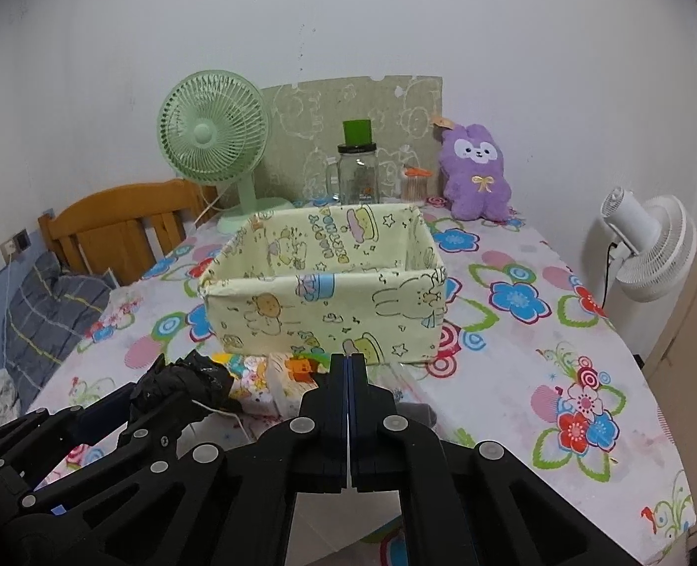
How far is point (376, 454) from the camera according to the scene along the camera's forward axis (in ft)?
0.233

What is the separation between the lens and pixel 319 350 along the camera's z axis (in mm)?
255

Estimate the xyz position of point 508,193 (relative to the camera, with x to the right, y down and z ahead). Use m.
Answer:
(0.312, -0.175, 0.521)

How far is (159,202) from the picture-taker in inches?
27.68

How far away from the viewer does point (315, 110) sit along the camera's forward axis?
59.5 centimetres

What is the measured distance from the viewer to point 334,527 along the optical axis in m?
0.147

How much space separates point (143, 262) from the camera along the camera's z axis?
2.708 feet

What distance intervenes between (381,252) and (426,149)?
0.389 meters

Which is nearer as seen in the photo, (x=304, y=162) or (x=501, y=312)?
(x=501, y=312)

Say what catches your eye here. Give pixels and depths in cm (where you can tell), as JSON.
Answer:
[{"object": "mask", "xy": [332, 526], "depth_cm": 14.8}, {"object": "green fan", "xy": [213, 134], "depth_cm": 42.1}, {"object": "glass jar", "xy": [357, 174]}, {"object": "pale yellow cartoon-print fabric box", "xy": [327, 303], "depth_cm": 22.6}, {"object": "white fan", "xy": [644, 253]}, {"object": "purple plush", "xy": [475, 174], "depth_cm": 51.1}]

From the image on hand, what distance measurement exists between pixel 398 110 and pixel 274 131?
281 mm

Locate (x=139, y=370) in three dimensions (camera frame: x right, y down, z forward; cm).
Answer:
(-23.2, 9.7, 27.1)

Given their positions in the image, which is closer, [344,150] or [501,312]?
[501,312]

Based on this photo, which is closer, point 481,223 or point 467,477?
point 467,477

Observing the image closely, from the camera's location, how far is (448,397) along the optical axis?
22.9 centimetres

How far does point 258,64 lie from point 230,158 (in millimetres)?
293

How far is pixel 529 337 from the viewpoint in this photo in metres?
0.274

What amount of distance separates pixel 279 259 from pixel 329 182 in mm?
369
